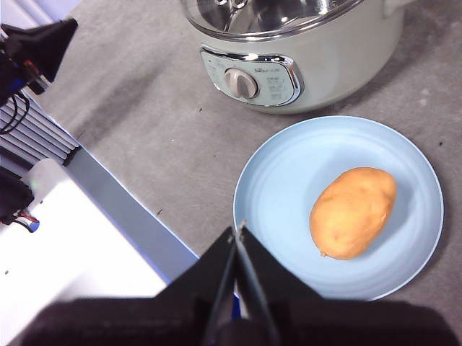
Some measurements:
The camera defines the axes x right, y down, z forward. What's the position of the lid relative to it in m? (0.059, -0.227, 0.464)
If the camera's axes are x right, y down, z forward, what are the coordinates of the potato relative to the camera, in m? (0.097, 0.035, 0.278)
